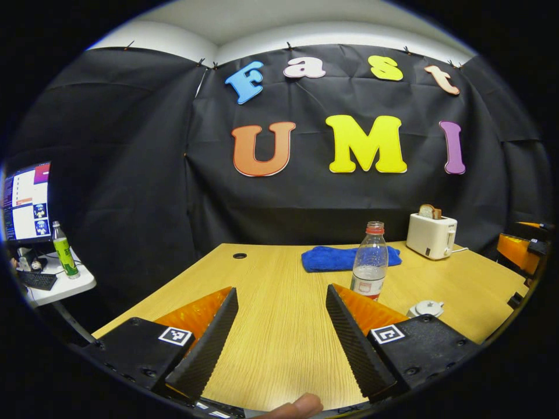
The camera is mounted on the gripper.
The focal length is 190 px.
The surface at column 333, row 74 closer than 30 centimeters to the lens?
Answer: No
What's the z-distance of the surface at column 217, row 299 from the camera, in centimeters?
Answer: 12.0 centimeters
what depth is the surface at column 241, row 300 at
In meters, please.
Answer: 0.361 meters
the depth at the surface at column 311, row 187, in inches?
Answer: 28.3 inches
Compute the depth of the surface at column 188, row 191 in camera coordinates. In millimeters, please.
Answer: 796 millimeters
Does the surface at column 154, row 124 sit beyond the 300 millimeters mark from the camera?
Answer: Yes
